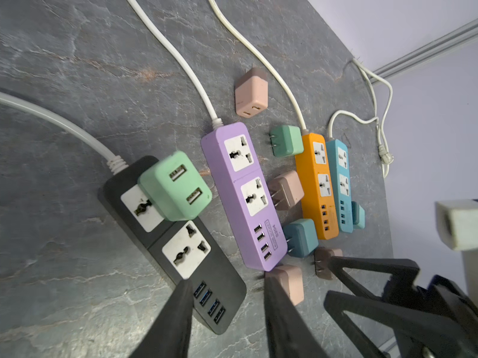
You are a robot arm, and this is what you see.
(1) Tell me if the fingertips are on the left or right side of the orange strip @ (316, 186) as seen in the image.
Solution: left
(2) moving the gripper 16cm forward: do the fingertips end up short of the blue strip @ (341, 183)? (yes/no)
Solution: Yes
(3) Identify which of the purple strip @ (241, 198) and the black socket strip @ (226, 272) is farther from the gripper's fingertips.
Solution: purple strip
(4) From the camera's view, does the black socket strip @ (226, 272) sit to the right or to the left of the blue strip @ (341, 183)?
Solution: left
